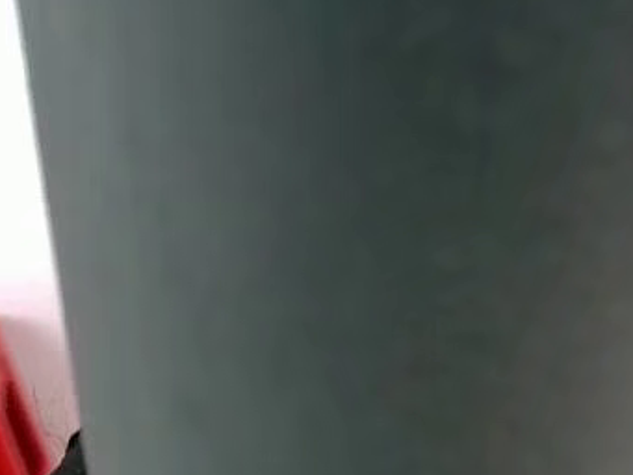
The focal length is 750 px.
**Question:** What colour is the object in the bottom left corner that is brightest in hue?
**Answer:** It is red.

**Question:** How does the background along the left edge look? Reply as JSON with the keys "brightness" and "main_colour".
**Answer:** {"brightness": "bright", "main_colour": "white"}

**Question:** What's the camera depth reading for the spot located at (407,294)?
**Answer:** 5.2 cm

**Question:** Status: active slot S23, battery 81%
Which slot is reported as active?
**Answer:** Slot S23

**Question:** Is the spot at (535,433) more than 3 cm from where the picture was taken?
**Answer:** yes

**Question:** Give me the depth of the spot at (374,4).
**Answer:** 4.9 cm

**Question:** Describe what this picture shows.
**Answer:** A blurry, dark grey surface very close to the camera fills most of the view, with a bright strip and part of something red at the left edge.

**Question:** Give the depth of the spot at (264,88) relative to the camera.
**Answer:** 5.0 cm

